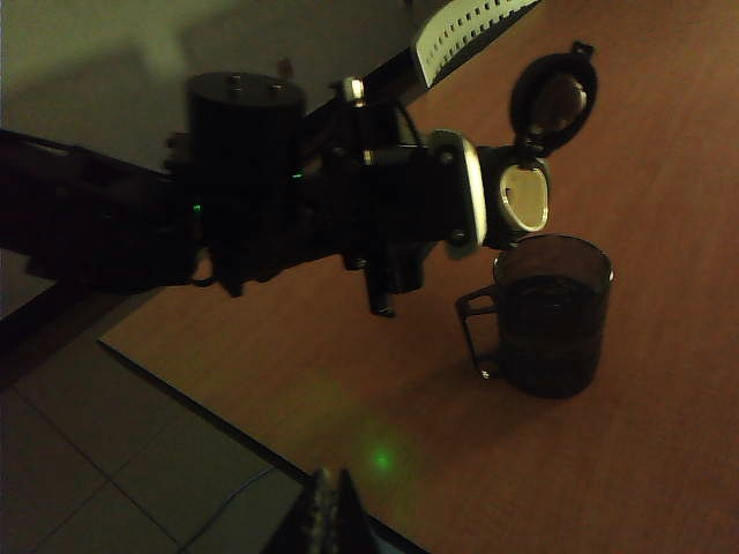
Input: how far is the black thermos cup at (523, 197) away from the gripper tips
I need it in centimetres.
Output: 28.8 cm.
